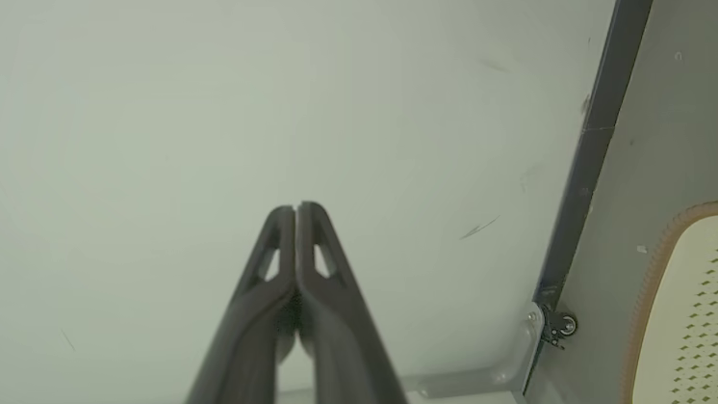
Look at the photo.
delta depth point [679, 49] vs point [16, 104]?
86 millimeters
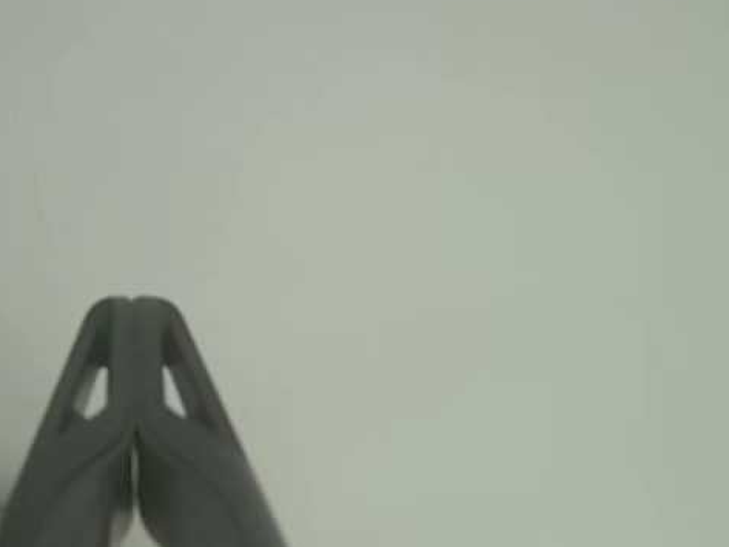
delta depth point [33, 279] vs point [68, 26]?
133 millimeters
